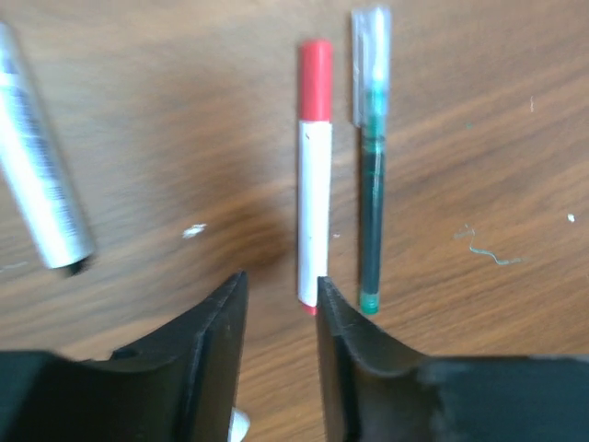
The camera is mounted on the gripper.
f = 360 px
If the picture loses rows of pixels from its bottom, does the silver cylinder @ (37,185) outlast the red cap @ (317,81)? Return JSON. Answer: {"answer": "no"}
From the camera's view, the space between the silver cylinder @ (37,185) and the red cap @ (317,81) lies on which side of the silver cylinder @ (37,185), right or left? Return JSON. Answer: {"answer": "right"}
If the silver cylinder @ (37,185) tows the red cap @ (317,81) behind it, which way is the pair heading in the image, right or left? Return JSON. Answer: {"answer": "left"}
